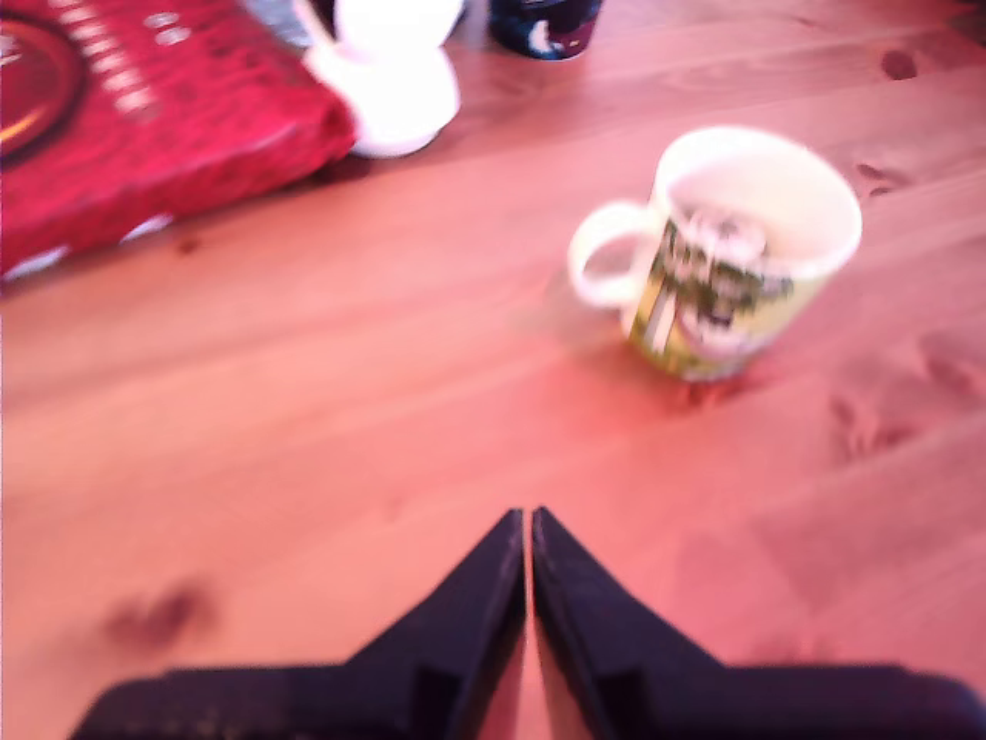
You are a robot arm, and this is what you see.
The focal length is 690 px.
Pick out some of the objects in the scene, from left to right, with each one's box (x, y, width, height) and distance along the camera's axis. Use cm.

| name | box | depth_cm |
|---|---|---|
| red box | [0, 0, 354, 278] | 29.9 |
| white ceramic figurine | [294, 0, 168, 159] | 33.4 |
| white printed mug | [568, 126, 293, 255] | 32.0 |

